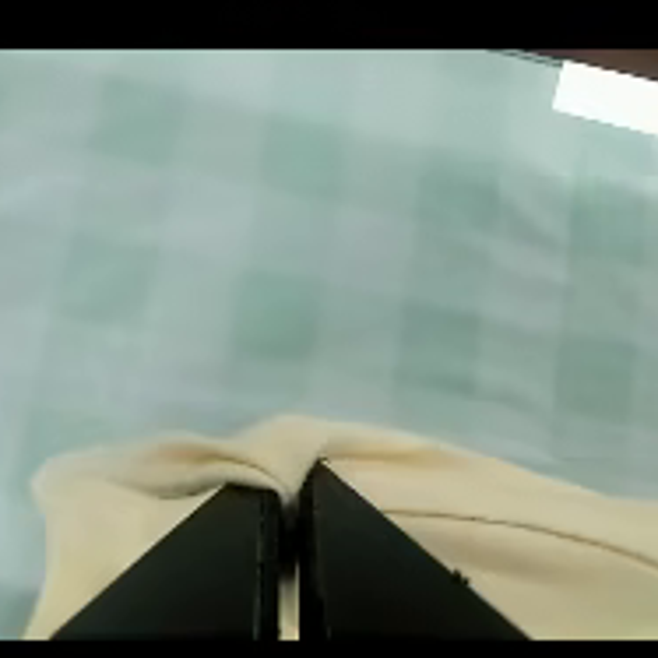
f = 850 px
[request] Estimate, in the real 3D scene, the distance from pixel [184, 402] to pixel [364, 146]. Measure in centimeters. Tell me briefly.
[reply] Close to 15.0 cm.
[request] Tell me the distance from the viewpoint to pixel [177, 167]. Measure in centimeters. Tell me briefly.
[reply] The depth is 39.0 cm.
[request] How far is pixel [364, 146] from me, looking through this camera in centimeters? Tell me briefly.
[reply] Around 40.8 cm.
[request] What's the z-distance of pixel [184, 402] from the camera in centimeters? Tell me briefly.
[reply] Pixel [184, 402] sits about 36.9 cm away.
